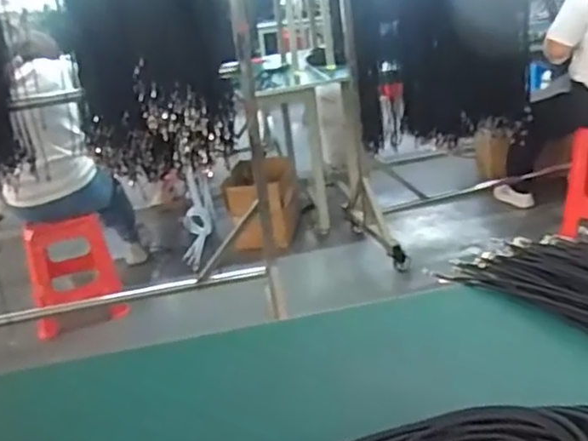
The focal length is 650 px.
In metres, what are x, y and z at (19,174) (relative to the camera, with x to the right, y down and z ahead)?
(-0.850, -0.142, 1.978)

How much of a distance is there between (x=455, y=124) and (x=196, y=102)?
1.317m

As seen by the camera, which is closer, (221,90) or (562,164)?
(221,90)

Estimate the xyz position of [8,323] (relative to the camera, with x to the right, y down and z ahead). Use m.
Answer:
(-0.916, 0.327, 2.088)

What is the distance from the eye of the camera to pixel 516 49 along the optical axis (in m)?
2.602

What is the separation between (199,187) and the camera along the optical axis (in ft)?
6.661

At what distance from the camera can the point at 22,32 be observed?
2410mm

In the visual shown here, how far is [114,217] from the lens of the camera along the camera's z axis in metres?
2.644

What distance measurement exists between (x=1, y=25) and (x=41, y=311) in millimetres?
978

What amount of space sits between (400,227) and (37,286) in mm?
1521

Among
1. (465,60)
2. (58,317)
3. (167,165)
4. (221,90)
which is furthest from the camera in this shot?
(465,60)

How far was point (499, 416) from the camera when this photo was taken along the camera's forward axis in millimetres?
493

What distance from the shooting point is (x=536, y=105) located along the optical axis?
2751 millimetres

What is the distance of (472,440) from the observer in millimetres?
497

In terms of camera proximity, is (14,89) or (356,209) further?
(356,209)

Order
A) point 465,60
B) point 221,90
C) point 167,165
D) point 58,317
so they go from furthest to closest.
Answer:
point 465,60, point 58,317, point 167,165, point 221,90

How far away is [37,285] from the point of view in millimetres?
2347

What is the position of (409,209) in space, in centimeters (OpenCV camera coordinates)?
(50.8, -5.4, 286.5)

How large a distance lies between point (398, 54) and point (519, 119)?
629 millimetres

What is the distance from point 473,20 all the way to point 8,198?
1.882 meters

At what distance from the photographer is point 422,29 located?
248.6 cm

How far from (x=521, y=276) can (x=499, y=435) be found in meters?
0.419

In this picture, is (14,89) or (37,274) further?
(37,274)
